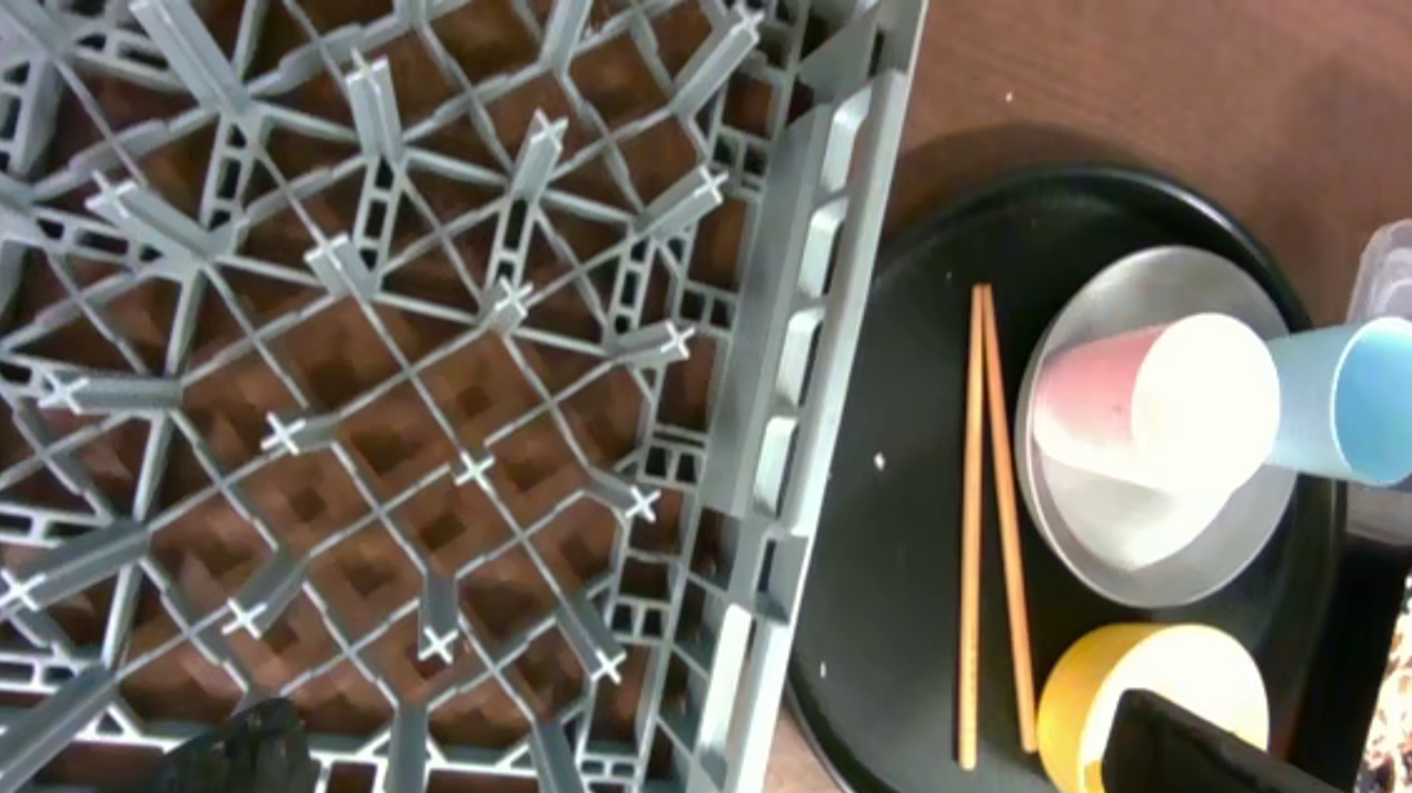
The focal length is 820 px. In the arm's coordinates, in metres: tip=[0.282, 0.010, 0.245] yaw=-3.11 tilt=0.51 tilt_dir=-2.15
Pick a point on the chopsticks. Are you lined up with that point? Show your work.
Chopsticks: pixel (972, 529)
Where the gripper would land: (521, 510)
Gap right in the picture ≈ 0.216 m
Gap up in the picture ≈ -0.015 m
Picture right, in the arm's axes = (cos(yaw), sin(yaw)) = (cos(-3.11), sin(-3.11)) = (-1.000, -0.032)
Picture up, in the arm's axes = (-sin(yaw), cos(yaw)) = (0.032, -1.000)
Move = gap right * picture right + gap up * picture up = 0.216 * (-1.000, -0.032) + (-0.015) * (0.032, -1.000) = (-0.216, 0.008) m
Target = tip + move = (0.282, 0.010) + (-0.216, 0.008) = (0.066, 0.018) m
Length of the move = sqrt((-0.216)^2 + 0.008^2) = 0.216 m
Lined up (within 0.02 m)? 0.216 >= 0.02, so no
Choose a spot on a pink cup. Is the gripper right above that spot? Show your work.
Pink cup: pixel (1150, 404)
Where the gripper would land: (521, 510)
Gap right in the picture ≈ 0.266 m
Gap up in the picture ≈ 0.047 m
Picture right, in the arm's axes = (cos(yaw), sin(yaw)) = (cos(-3.11), sin(-3.11)) = (-1.000, -0.032)
Picture up, in the arm's axes = (-sin(yaw), cos(yaw)) = (0.032, -1.000)
Move = gap right * picture right + gap up * picture up = 0.266 * (-1.000, -0.032) + 0.047 * (0.032, -1.000) = (-0.264, -0.056) m
Target = tip + move = (0.282, 0.010) + (-0.264, -0.056) = (0.018, -0.046) m
Length of the move = sqrt((-0.264)^2 + (-0.056)^2) = 0.270 m
Lined up (within 0.02 m)? 0.270 >= 0.02, so no
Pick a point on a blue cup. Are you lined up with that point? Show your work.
Blue cup: pixel (1375, 404)
Where the gripper would land: (521, 510)
Gap right in the picture ≈ 0.387 m
Gap up in the picture ≈ 0.049 m
Picture right, in the arm's axes = (cos(yaw), sin(yaw)) = (cos(-3.11), sin(-3.11)) = (-1.000, -0.032)
Picture up, in the arm's axes = (-sin(yaw), cos(yaw)) = (0.032, -1.000)
Move = gap right * picture right + gap up * picture up = 0.387 * (-1.000, -0.032) + 0.049 * (0.032, -1.000) = (-0.385, -0.061) m
Target = tip + move = (0.282, 0.010) + (-0.385, -0.061) = (-0.103, -0.051) m
Length of the move = sqrt((-0.385)^2 + (-0.061)^2) = 0.390 m
Lined up (within 0.02 m)? 0.390 >= 0.02, so no
